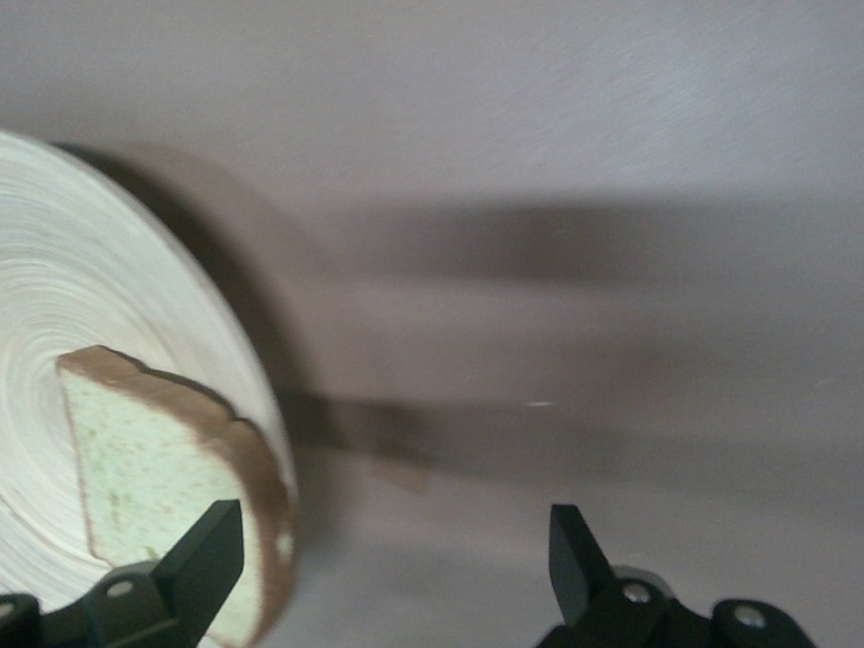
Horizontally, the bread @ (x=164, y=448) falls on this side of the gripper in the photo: left
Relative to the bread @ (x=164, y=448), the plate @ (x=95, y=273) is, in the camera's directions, 4.6 cm to the left, 7.8 cm up and 2.4 cm forward.
